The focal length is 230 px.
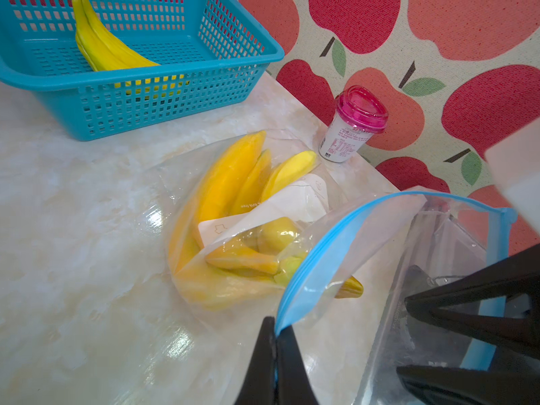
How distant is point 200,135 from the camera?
0.363 meters

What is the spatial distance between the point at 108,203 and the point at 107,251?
5.6 centimetres

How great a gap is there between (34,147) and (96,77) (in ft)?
0.428

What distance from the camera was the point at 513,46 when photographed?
1.058 feet

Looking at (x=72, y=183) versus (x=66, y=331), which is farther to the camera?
(x=72, y=183)

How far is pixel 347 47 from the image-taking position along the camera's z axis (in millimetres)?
461

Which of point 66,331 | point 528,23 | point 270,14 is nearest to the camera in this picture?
point 66,331

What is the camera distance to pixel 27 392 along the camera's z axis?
0.179m

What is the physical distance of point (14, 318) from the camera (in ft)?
0.643

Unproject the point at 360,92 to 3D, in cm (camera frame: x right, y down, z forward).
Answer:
(16.1, -18.3, 39.4)

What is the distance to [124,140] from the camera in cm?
31.3

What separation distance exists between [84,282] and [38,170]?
0.136m

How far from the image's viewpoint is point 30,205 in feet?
0.785

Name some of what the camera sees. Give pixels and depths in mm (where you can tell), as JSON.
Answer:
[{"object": "bananas", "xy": [228, 182], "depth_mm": 250}, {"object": "zip-top bag", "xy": [359, 223]}]

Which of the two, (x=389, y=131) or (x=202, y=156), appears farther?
(x=389, y=131)

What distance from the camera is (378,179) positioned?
0.472 m

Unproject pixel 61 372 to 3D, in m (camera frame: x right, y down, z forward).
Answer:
(-0.167, 0.128, 0.190)
